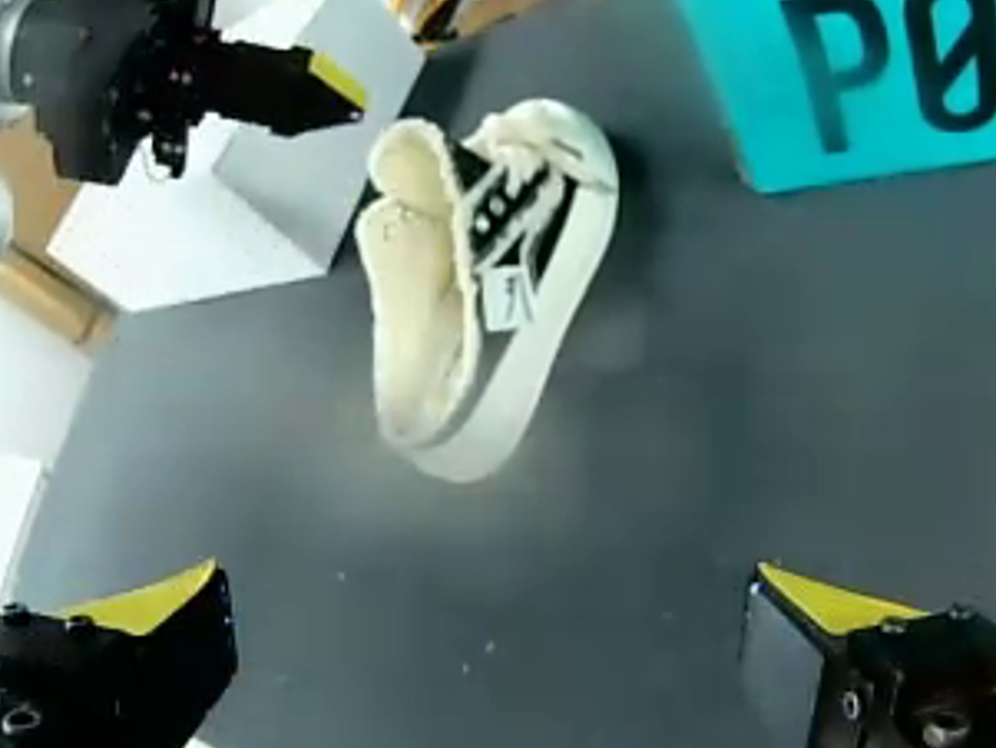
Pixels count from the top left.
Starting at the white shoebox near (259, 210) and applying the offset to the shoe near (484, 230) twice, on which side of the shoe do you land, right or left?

Right

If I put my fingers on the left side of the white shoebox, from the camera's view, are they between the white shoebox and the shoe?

No

